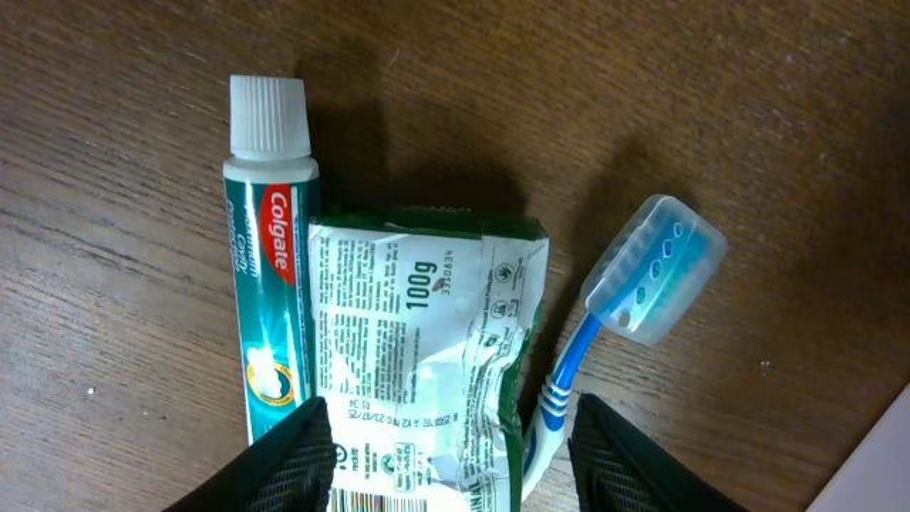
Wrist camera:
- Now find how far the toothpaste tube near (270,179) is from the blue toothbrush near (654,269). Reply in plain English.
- The distance from the blue toothbrush near (654,269) to the toothpaste tube near (270,179) is 3.7 in.
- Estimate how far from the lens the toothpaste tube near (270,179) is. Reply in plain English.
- Relative to the camera, the toothpaste tube near (270,179) sits at a depth of 4.1 in.
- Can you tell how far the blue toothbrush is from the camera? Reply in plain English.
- The distance between the lens and the blue toothbrush is 4.5 in.
